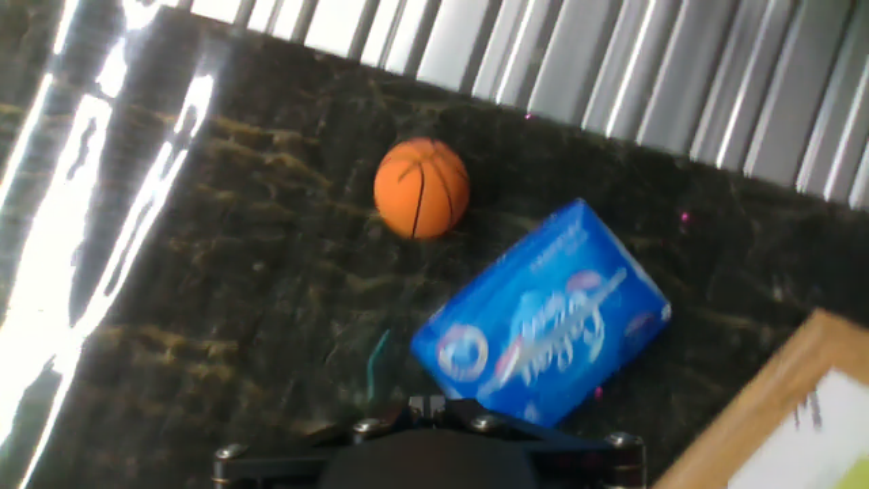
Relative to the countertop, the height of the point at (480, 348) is 5 cm.
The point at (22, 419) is 0 cm above the countertop.
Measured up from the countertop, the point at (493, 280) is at 4 cm.
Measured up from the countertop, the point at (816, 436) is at 5 cm.
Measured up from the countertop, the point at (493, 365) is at 5 cm.
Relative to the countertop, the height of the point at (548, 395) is 5 cm.
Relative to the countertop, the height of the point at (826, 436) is 5 cm.
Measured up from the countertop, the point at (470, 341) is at 5 cm.
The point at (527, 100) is 0 cm above the countertop.
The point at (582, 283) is 5 cm above the countertop.
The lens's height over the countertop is 42 cm.
